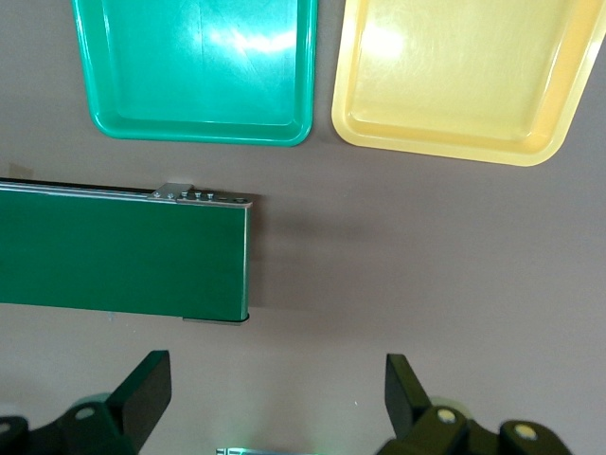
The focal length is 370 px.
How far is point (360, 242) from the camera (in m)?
0.488
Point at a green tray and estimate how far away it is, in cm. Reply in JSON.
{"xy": [194, 72], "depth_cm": 41.5}
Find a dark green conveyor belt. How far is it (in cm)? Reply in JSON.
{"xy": [123, 252], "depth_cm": 42.5}
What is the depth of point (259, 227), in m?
0.485
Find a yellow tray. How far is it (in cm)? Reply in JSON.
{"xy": [464, 80], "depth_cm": 41.1}
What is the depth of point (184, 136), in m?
0.421
